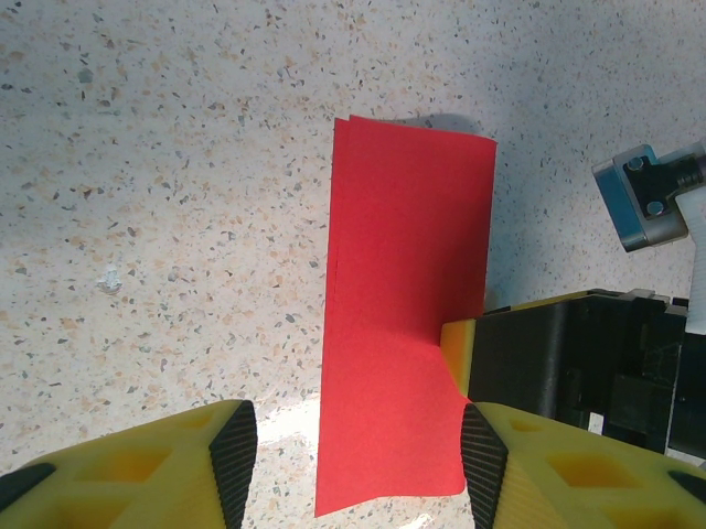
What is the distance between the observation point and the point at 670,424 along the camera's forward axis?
0.467ft

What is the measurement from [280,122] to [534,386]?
0.150 meters

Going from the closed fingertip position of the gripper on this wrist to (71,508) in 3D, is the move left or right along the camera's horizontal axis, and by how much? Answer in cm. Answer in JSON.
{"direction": "left", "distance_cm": 3.9}

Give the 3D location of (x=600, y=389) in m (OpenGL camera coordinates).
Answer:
(0.093, -0.047, -0.160)

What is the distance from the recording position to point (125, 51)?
15.1 cm

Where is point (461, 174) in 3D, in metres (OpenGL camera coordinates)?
(0.060, 0.049, -0.238)

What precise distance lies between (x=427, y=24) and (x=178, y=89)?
0.438 feet

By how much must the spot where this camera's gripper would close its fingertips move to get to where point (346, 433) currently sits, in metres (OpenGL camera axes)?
(-0.004, -0.050, -0.119)

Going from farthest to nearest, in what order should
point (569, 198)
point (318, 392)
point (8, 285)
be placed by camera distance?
point (569, 198), point (318, 392), point (8, 285)

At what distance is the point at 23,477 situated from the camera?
60mm

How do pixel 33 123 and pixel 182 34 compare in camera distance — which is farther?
pixel 182 34

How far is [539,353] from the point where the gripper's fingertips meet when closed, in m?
0.104

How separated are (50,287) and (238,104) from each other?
9.6cm

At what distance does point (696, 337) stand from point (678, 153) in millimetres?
69

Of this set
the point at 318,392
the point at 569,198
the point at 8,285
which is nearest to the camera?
the point at 8,285

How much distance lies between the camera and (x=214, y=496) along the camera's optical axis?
7.0cm

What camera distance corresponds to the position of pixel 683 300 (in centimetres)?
18.9

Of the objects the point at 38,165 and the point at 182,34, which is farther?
the point at 182,34

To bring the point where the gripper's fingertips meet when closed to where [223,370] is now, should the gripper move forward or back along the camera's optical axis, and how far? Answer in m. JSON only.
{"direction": "forward", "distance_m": 0.084}

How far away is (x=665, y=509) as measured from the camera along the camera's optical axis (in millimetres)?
54

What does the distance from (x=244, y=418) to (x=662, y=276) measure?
42.0 cm

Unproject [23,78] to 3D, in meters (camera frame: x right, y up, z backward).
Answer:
(-0.106, 0.059, -0.136)

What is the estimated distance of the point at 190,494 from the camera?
6.1 centimetres

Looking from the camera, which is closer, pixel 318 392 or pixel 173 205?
pixel 173 205

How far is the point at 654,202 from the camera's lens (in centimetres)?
16.6

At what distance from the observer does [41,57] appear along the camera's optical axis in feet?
0.454

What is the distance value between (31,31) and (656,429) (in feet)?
0.800
